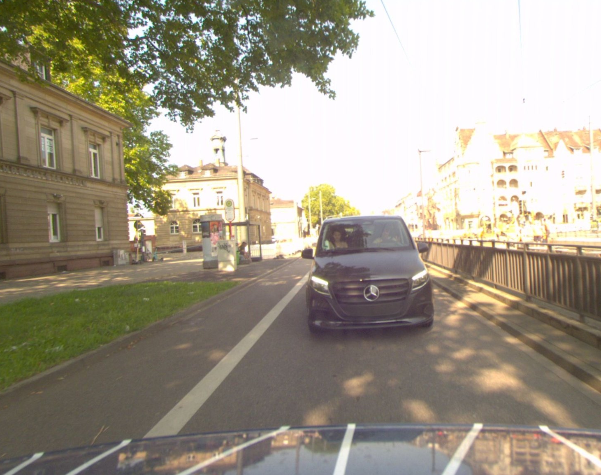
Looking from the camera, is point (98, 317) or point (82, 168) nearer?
point (98, 317)

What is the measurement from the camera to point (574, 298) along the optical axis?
421 centimetres

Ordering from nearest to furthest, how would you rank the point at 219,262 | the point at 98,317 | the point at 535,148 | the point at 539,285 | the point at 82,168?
1. the point at 539,285
2. the point at 98,317
3. the point at 219,262
4. the point at 82,168
5. the point at 535,148

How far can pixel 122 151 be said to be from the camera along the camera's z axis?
27.6m

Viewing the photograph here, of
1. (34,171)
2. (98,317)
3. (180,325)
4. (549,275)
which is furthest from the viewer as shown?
(34,171)

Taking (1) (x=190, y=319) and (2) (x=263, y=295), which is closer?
(1) (x=190, y=319)

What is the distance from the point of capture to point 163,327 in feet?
24.6

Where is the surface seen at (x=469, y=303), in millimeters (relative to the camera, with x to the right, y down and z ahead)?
(3496, 1343, 7194)

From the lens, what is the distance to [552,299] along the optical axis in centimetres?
473

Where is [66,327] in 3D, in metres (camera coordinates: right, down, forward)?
(-4.36, 1.73, 7.91)

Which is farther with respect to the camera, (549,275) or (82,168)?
(82,168)

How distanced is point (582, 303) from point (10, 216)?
72.1 ft

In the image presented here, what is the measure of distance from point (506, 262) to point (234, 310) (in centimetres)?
595

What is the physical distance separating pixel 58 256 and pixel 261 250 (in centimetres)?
1099

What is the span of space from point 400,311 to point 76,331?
569 cm

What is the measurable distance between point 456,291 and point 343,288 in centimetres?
427

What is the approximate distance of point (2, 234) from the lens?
1862cm

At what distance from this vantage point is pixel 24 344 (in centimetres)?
679

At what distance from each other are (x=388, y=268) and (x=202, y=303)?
19.0 ft

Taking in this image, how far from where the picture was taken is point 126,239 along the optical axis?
1071 inches

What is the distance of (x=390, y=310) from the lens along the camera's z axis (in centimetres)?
525

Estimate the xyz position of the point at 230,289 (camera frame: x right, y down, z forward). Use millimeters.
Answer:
(-2047, 1610, 12086)

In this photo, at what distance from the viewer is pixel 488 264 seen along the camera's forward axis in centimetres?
716
